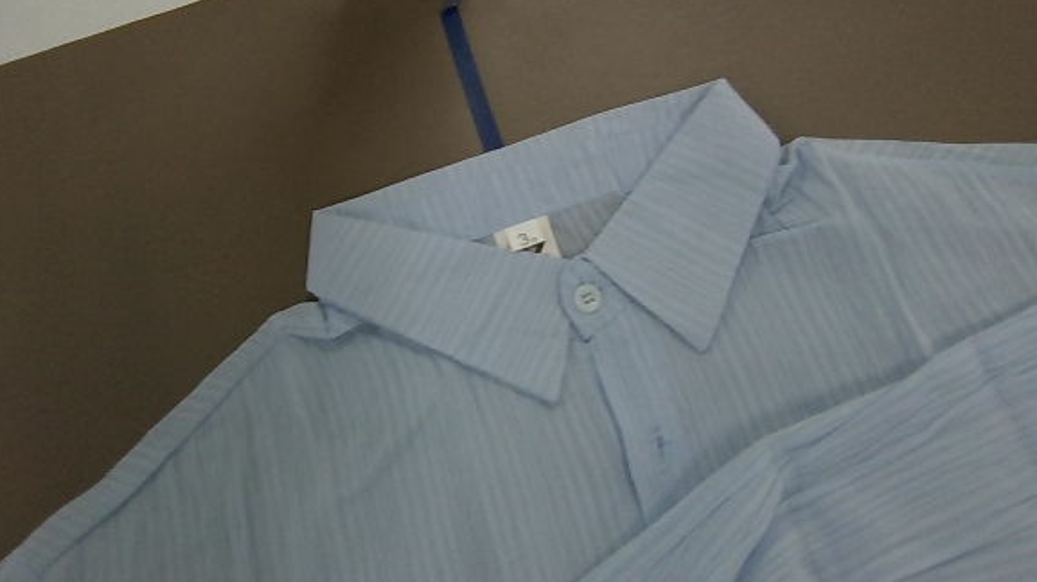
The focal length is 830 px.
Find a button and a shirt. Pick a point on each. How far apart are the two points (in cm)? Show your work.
Button: at (588, 297), depth ≈ 36.3 cm
Shirt: at (439, 437), depth ≈ 34.6 cm
Offset across the image ≈ 8.6 cm
Depth offset = 36.3 − 34.6 = 1.7 cm
Straight-line distance = √(offset across the image² + depth offset²) = √(8.6² + 1.7²) = 8.8 cm
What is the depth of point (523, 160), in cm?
39.4
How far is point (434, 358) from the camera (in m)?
0.360
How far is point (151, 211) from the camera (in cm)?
40.4
